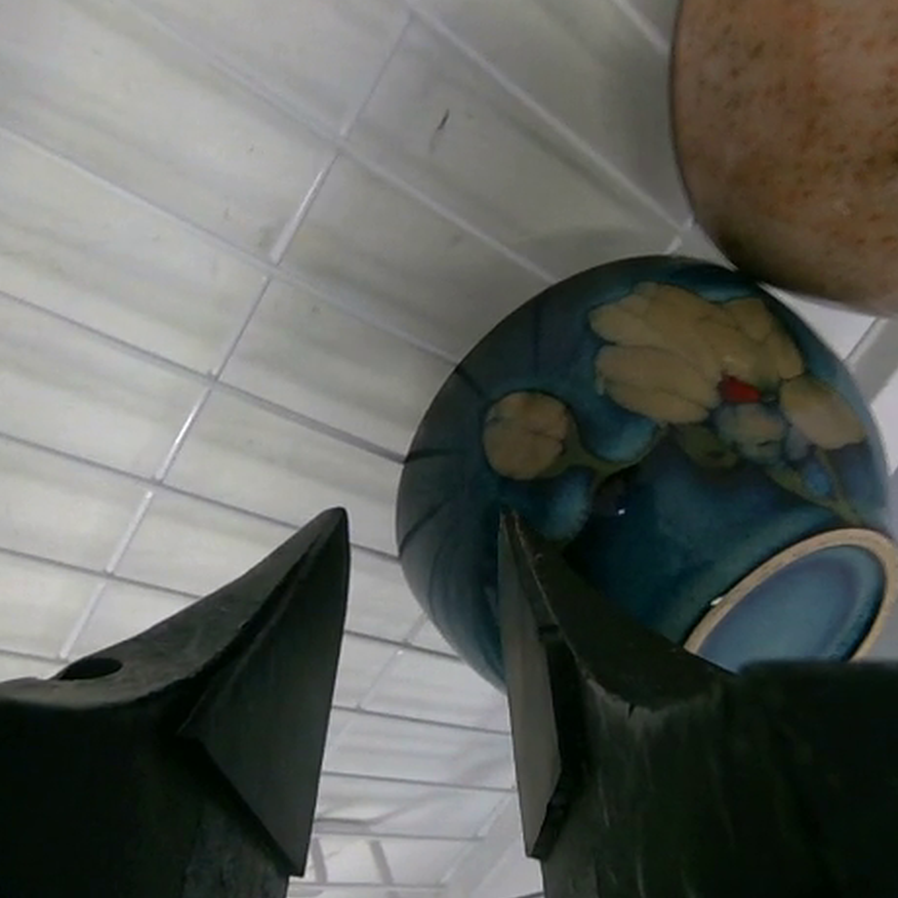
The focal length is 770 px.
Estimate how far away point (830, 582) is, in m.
0.156
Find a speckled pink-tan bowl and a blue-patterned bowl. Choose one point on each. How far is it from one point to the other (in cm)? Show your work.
Speckled pink-tan bowl: pixel (865, 114), depth ≈ 13.1 cm
Blue-patterned bowl: pixel (670, 426), depth ≈ 14.6 cm
Difference in the image plane ≈ 6.1 cm
Depth difference = 14.6 − 13.1 = 1.5 cm
Straight-line distance = √(difference in the image plane² + depth difference²) = √(6.1² + 1.5²) = 6.3 cm
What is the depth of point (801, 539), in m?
0.142
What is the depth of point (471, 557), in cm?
16.1
